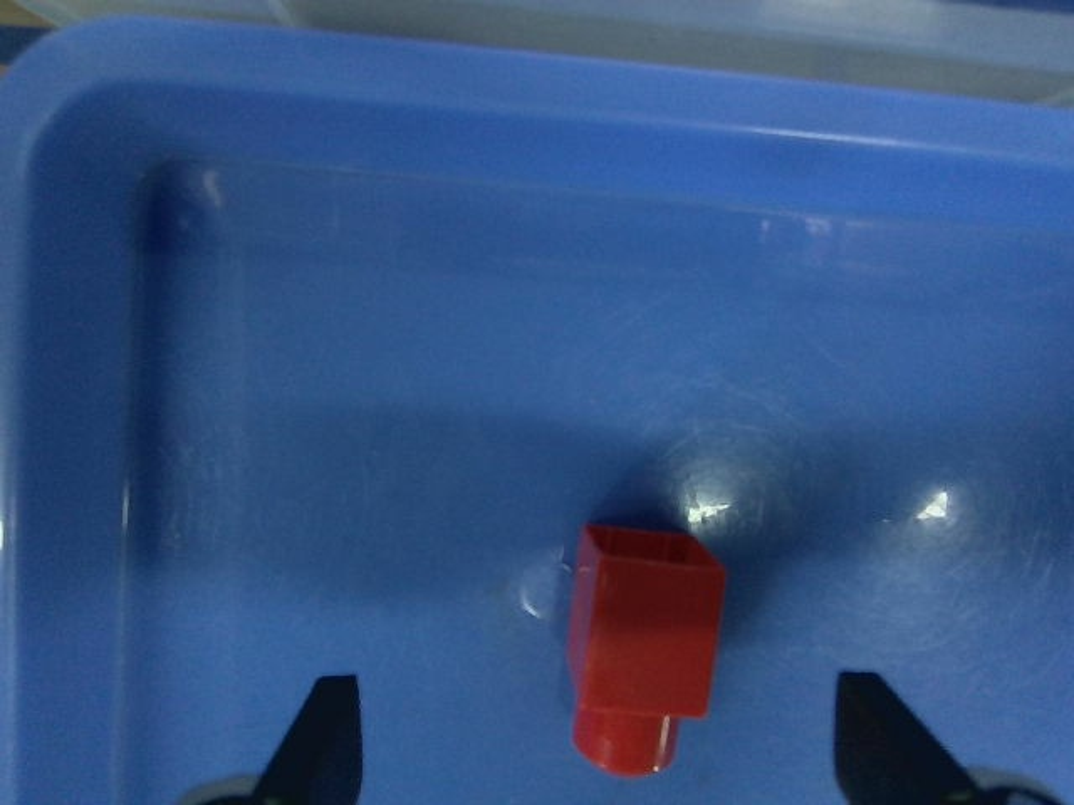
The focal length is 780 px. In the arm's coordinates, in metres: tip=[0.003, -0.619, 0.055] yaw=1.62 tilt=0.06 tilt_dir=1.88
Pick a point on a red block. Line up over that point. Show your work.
Red block: pixel (646, 604)
Going straight down, the gripper lands at: (585, 633)
Error right in the image ≈ 0.014 m
Error up in the image ≈ 0.007 m
Image right, in the arm's axes = (cos(yaw), sin(yaw)) = (cos(1.62), sin(1.62)) = (-0.049, 0.999)
Image up, in the arm's axes = (-sin(yaw), cos(yaw)) = (-0.999, -0.049)
Move = error right × image right + error up × image up = 0.014 × (-0.049, 0.999) + 0.007 × (-0.999, -0.049) = (-0.008, 0.014) m
Goal = tip + move = (0.003, -0.619) + (-0.008, 0.014) = (-0.005, -0.605) m
Distance to move = √((-0.008)² + 0.014²) = 0.016 m
Lined up to begin with (within 0.02 m)? 0.016 < 0.02, so yes
